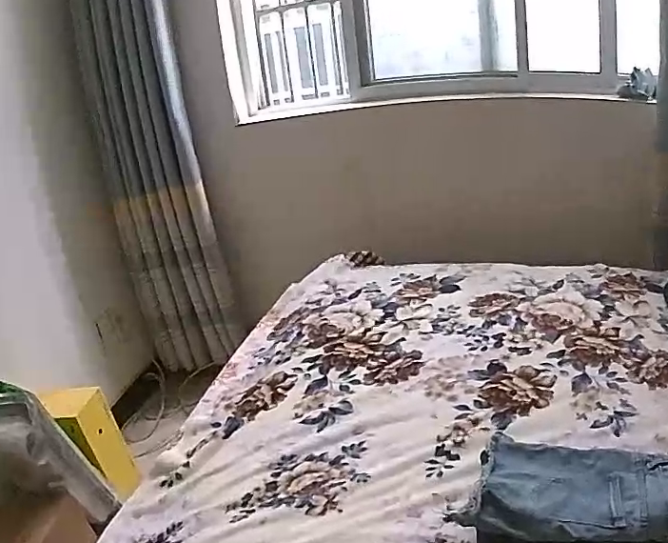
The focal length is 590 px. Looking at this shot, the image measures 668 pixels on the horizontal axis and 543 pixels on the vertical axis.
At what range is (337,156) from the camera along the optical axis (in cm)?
201.9

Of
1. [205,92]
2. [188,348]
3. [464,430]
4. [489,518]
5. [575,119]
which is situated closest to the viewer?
[489,518]

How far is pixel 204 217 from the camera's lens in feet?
7.288

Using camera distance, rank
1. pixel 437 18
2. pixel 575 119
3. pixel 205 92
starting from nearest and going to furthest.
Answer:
pixel 575 119, pixel 437 18, pixel 205 92

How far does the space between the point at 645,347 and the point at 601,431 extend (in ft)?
1.110

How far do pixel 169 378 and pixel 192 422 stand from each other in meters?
1.217

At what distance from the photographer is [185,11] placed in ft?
6.659

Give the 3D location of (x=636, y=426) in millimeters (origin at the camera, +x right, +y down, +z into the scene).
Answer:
(586, 283, 1000)

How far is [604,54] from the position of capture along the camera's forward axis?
170.8 centimetres

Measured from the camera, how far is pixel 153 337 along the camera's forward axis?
2471 millimetres

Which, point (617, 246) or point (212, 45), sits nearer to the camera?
point (617, 246)

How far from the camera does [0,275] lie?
178.0cm

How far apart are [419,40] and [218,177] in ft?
2.910

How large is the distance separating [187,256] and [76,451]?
0.885 metres

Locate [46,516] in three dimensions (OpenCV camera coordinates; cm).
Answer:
(-88.9, 64.2, 148.3)

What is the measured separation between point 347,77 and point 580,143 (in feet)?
2.811

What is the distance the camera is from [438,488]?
95.3 centimetres

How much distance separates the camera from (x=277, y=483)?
1.047 metres

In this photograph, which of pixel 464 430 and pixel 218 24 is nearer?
pixel 464 430

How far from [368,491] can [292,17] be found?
1.814 metres

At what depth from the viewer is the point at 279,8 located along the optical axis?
2135 millimetres

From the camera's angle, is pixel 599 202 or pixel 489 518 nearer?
pixel 489 518

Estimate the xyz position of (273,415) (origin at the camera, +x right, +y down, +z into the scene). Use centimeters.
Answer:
(-13.6, 30.8, 125.1)
